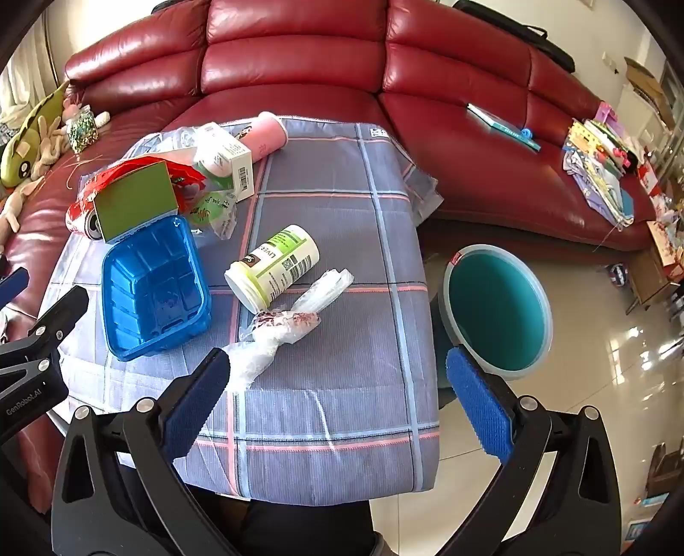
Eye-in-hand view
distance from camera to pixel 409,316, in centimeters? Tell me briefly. Pixel 409,316 appears at a camera distance of 27.6 centimeters.
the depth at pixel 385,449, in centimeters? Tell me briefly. Pixel 385,449 sits 20.4 centimeters from the camera.
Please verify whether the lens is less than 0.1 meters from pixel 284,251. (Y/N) N
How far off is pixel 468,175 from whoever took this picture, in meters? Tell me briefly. From the lens, pixel 468,175 is about 0.560 meters away.
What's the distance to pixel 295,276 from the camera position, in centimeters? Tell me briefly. In this image, the depth of pixel 295,276 is roughly 25.8 centimeters.
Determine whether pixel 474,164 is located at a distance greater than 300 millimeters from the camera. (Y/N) Y
